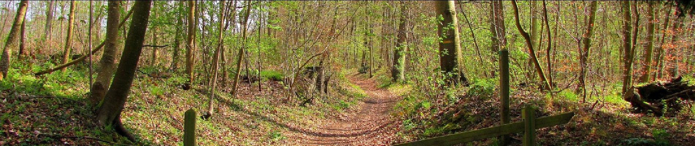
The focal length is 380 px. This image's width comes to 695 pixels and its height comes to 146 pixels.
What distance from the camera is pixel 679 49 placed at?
48.0 feet

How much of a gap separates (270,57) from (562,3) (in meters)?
12.3

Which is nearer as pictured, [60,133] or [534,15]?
[60,133]

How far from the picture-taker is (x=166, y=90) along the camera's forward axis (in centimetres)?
1016

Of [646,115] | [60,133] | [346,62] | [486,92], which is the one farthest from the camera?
[346,62]

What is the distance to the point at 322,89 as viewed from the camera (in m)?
18.0

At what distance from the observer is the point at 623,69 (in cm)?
1134

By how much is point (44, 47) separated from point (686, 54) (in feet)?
78.4

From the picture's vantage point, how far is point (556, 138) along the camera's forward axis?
258 inches

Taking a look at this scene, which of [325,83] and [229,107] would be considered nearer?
[229,107]

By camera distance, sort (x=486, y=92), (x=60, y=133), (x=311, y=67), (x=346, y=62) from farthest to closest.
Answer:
(x=346, y=62), (x=311, y=67), (x=486, y=92), (x=60, y=133)

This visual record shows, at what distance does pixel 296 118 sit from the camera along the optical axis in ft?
44.8

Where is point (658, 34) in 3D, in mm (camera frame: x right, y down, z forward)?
(10031, -1256, 12148)

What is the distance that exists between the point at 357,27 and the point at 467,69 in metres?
15.6

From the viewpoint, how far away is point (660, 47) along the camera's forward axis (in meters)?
12.1

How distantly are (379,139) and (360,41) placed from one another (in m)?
13.8

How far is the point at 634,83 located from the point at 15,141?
53.2 ft

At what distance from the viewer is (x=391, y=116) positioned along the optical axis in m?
13.7

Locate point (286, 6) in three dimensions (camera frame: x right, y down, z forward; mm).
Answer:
(-1981, -2184, 12258)

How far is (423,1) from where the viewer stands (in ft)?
62.4

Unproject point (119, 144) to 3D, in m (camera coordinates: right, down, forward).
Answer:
(-3.69, 1.16, 6.11)

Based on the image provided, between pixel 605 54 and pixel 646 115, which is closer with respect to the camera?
pixel 646 115

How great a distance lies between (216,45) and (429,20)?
676 cm
